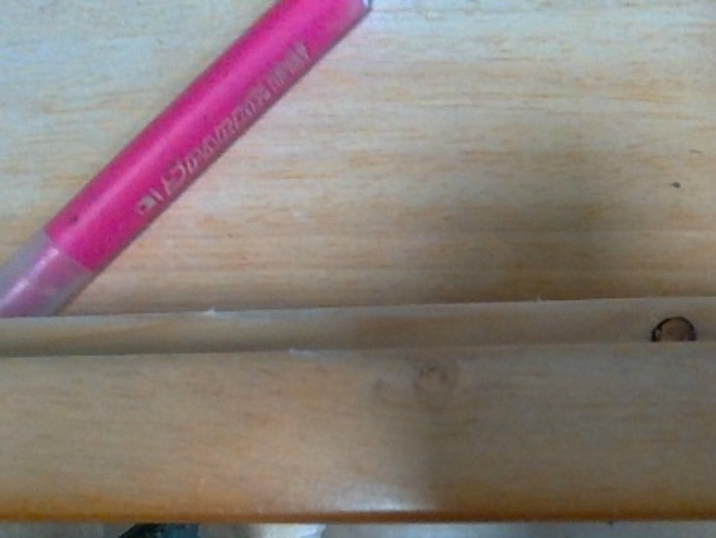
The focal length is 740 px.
Question: If this picture were projected onto a screen, which side would the pink marker @ (183, 131) be on for the audience in front: right or left?
Answer: Left

Question: The pink marker @ (183, 131) never gets reached by a sideways scan starting at the image centre if the scan goes which way, right or left?
Answer: Right

